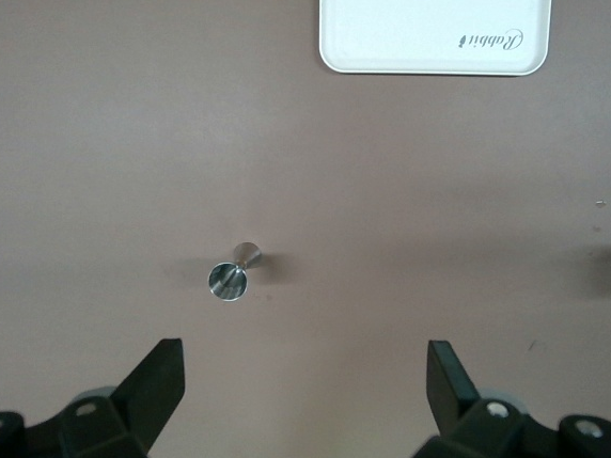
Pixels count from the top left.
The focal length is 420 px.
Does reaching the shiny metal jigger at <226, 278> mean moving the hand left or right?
Easy: left.

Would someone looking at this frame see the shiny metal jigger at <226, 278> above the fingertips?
Yes.

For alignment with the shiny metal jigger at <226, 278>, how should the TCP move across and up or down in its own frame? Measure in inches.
Move the gripper 5 inches left and 2 inches down.

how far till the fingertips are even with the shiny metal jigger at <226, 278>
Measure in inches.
The shiny metal jigger at <226, 278>: 13 inches.

